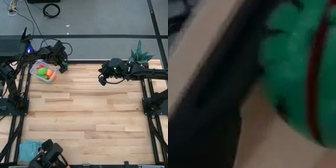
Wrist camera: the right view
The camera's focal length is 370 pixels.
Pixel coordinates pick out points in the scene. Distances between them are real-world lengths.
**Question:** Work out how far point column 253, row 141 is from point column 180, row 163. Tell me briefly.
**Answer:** Around 0.092 m.

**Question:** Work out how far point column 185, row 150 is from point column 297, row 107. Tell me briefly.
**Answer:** Around 0.038 m.

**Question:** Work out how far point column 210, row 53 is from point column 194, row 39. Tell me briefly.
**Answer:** Around 0.012 m.

